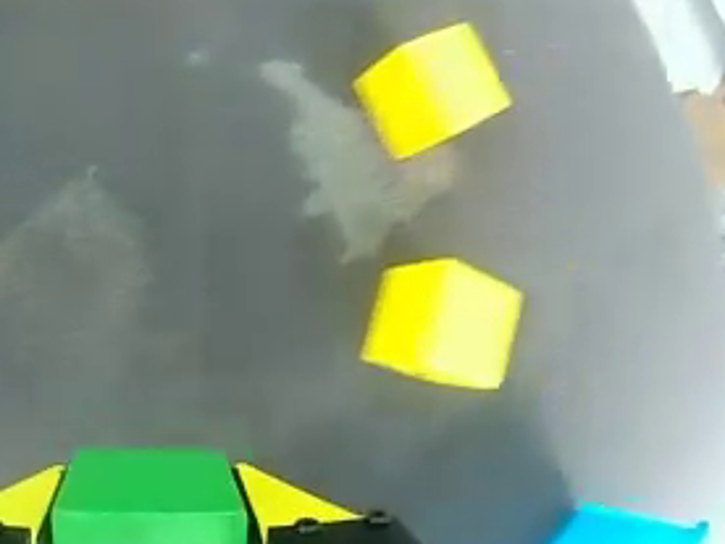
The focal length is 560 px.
Give the depth of the yellow cube at column 439, row 321 relative to the camera. Answer in a sentence. From where the picture was taken, the yellow cube at column 439, row 321 is about 148 mm away.
Give me the range from the camera to point column 450, row 214. Answer in a sentence. In camera coordinates, point column 450, row 214 has a depth of 188 mm.
Could you estimate how far point column 261, row 82 is from the camera? Answer in a sentence. Relative to the camera, point column 261, row 82 sits at a depth of 159 mm.
Does the camera see point column 111, row 258 from a shorter distance than point column 371, row 335? yes
